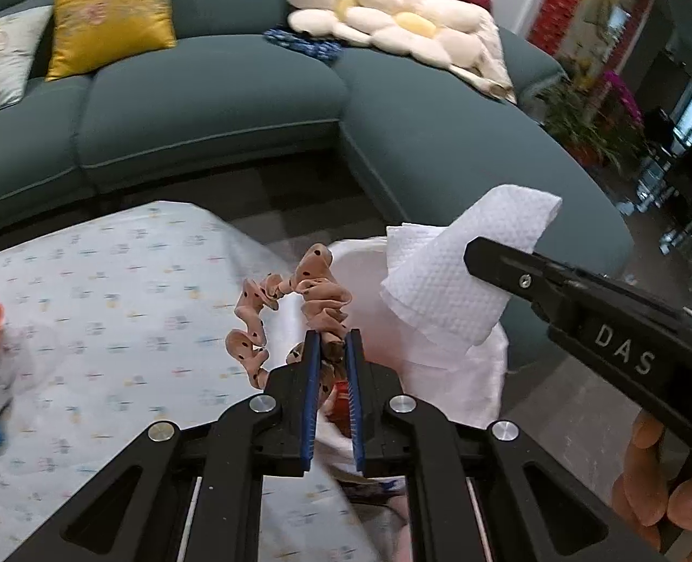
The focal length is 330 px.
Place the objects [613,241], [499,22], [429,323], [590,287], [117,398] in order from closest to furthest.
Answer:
[590,287] → [429,323] → [117,398] → [613,241] → [499,22]

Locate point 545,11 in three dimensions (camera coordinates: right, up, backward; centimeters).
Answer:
(103.0, 130.3, -101.7)

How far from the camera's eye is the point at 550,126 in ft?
4.416

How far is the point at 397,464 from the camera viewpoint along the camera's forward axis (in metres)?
0.068

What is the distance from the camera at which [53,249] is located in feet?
0.986

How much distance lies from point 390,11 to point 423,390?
1.285 m

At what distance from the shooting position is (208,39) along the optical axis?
2.537 feet

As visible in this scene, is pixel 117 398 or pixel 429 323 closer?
pixel 429 323

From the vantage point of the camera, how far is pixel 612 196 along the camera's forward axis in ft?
6.869

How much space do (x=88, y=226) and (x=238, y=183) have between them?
0.732 metres

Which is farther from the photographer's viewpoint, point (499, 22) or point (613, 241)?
point (499, 22)

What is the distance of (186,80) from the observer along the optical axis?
0.632 m

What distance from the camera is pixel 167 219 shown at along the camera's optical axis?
1.210 feet

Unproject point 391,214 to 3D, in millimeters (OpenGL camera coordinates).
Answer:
(103, 149, -739)

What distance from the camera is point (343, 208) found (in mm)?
1073

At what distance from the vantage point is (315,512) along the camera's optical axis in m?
0.240

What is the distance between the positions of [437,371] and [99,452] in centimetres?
42.0

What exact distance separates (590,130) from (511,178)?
117.8 cm

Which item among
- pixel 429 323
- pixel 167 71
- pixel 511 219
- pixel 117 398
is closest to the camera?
pixel 511 219

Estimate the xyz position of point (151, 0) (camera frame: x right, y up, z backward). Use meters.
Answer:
(-0.574, 0.818, -0.590)

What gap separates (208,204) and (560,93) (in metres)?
1.696

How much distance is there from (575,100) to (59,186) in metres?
2.082

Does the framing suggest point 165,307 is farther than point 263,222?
No
